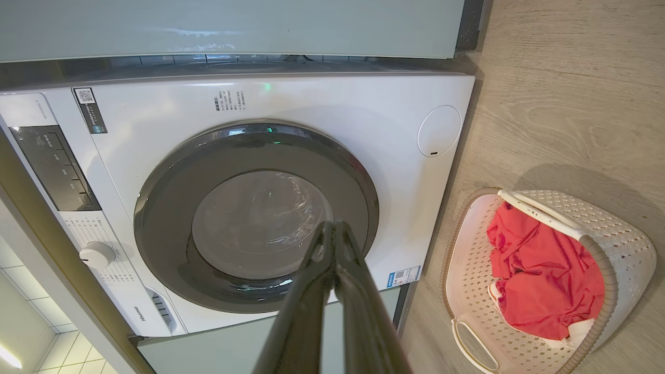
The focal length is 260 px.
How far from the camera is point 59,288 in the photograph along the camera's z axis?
470 mm

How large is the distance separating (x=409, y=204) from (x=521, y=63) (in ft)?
1.172

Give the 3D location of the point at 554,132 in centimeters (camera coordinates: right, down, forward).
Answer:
(37.0, -8.7, 41.1)

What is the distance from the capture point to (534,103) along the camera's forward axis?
437mm

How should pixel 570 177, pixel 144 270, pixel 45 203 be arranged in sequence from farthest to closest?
pixel 144 270 > pixel 45 203 > pixel 570 177

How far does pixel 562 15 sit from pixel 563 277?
0.399 m

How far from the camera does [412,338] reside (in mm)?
952

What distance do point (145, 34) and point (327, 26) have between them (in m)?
0.275

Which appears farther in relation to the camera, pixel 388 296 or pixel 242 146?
pixel 388 296

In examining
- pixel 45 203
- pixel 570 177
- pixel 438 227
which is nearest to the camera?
pixel 570 177

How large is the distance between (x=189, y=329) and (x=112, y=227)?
34.1 cm

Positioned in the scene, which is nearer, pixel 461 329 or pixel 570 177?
pixel 570 177

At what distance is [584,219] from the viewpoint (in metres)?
0.296

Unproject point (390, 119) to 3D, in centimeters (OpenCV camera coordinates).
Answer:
(11.9, -13.2, 51.0)

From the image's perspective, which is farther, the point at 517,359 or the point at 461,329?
the point at 461,329

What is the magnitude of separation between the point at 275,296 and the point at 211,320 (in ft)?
0.600

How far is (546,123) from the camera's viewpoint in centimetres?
42.1

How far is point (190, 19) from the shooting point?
0.373m

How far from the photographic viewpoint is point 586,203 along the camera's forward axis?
0.355 m

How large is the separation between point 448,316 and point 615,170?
564 millimetres

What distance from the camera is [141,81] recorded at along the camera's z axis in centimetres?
38.6

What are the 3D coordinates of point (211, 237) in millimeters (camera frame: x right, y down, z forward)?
(-258, 114, 556)

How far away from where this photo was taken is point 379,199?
597 millimetres
